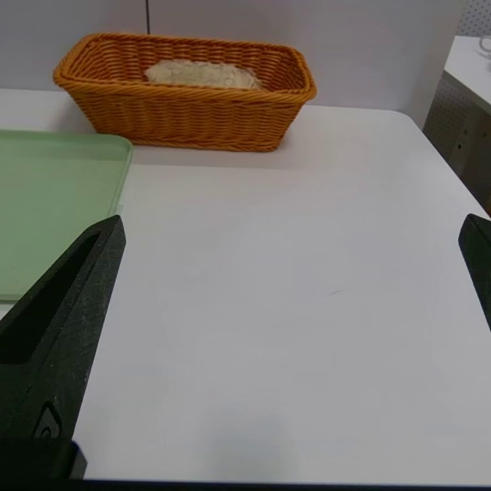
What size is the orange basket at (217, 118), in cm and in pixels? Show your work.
True size ≈ 26.8 cm
Opposite edges: (56, 83), (307, 100)
Size in the image = √((307 - 56)² + (100 - 83)²) = 252 px
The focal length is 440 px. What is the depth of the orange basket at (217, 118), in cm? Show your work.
Depth = focal length × true size / size in the image = 440 × 26.8 / 252 = 46.8 cm
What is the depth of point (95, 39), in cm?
59.0
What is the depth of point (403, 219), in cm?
47.2
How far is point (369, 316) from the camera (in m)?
0.36
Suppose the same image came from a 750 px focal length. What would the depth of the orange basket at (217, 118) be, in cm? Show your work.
Depth = focal length × true size / size in the image = 750 × 26.8 / 252 = 79.8 cm
